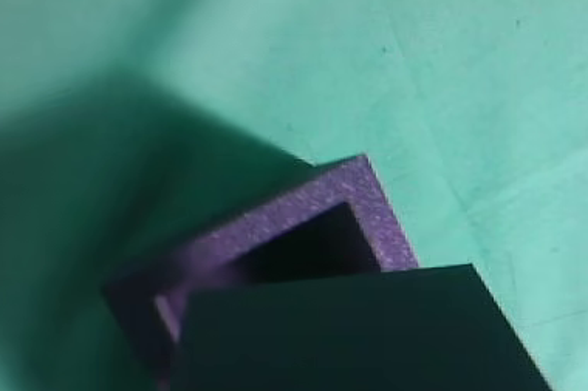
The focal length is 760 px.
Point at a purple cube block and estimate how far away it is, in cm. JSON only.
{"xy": [331, 227], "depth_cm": 22.8}
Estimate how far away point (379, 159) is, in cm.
28.8
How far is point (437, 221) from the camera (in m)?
0.30
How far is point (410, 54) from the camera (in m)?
0.28
